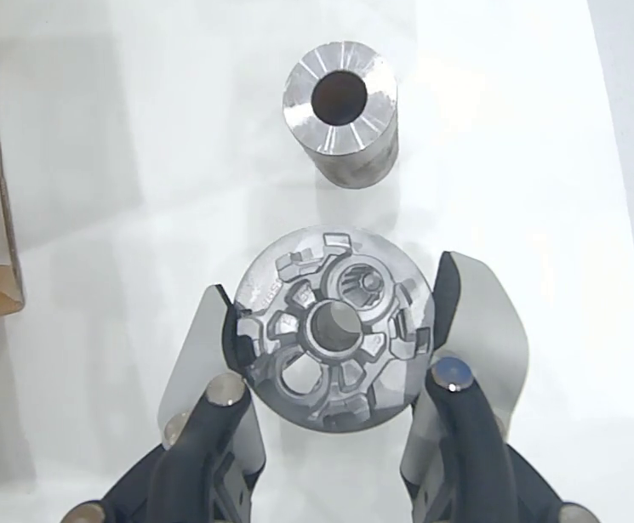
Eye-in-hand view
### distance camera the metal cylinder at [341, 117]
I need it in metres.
Estimated at 0.137 m.

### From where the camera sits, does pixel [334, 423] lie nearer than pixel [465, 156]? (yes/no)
yes

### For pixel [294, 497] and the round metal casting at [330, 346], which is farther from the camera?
Pixel [294, 497] lies farther out.

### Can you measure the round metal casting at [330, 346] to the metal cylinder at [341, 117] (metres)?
It comes to 0.076 m.

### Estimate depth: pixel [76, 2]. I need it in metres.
Depth: 0.219 m.

